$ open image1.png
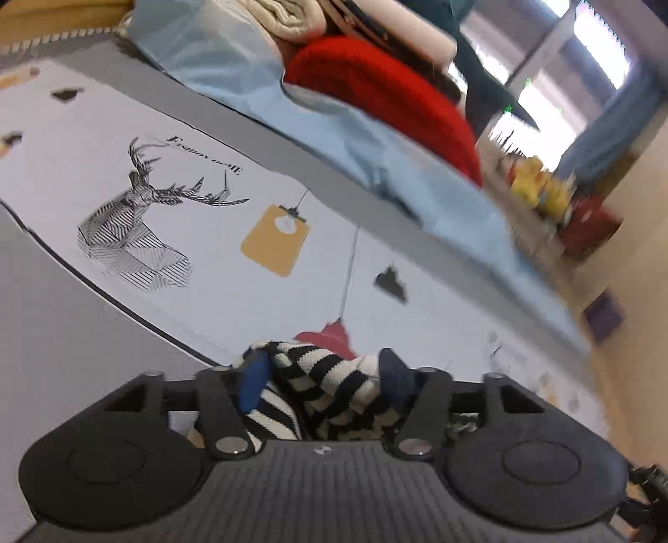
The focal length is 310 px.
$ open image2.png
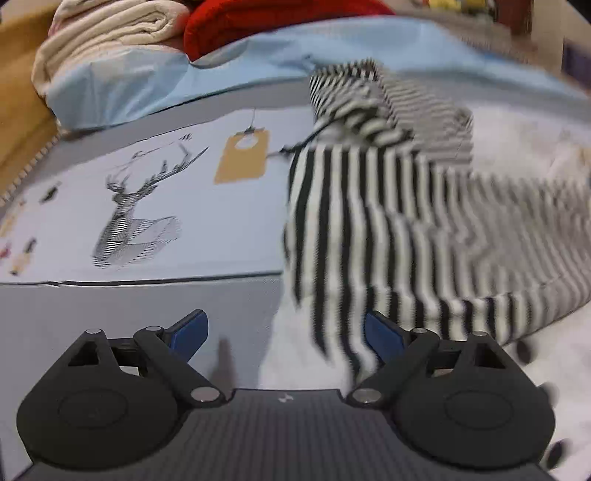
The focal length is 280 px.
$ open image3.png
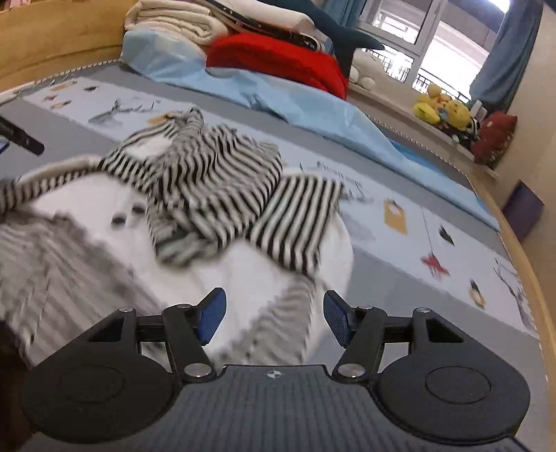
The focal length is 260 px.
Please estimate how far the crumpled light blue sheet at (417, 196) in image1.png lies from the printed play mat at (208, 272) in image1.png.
Roughly 20.1 inches
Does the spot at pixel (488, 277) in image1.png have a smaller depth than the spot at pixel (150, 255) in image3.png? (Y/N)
N
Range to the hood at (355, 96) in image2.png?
Roughly 10.1 inches
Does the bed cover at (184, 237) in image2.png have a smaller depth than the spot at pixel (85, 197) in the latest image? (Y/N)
Y
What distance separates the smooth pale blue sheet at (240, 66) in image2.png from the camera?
Roughly 22.0 inches
